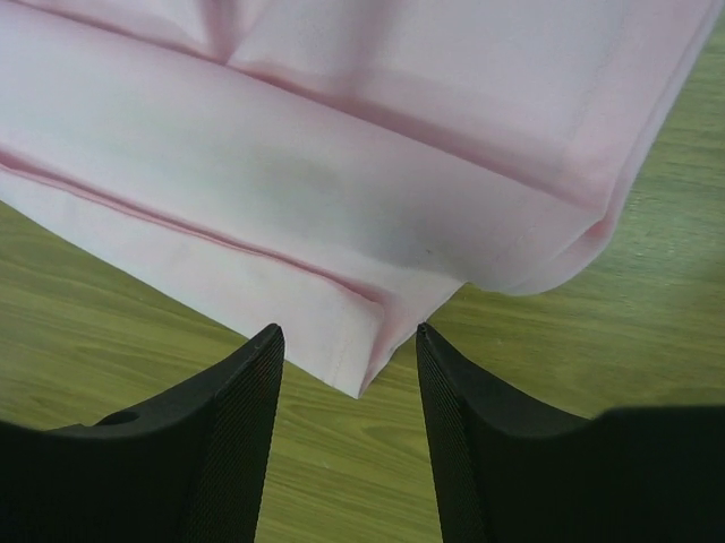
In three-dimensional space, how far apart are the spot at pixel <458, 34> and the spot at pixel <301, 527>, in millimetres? Approximately 314 mm.
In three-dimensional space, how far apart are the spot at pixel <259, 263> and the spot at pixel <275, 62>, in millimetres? Approximately 84 mm.
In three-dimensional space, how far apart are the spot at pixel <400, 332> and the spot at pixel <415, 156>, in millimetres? Approximately 89 mm.
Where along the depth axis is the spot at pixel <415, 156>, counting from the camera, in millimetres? The spot at pixel <415, 156> sits about 133 mm away.
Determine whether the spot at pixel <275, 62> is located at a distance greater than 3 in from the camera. Yes.
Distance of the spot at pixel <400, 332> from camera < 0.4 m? Yes.
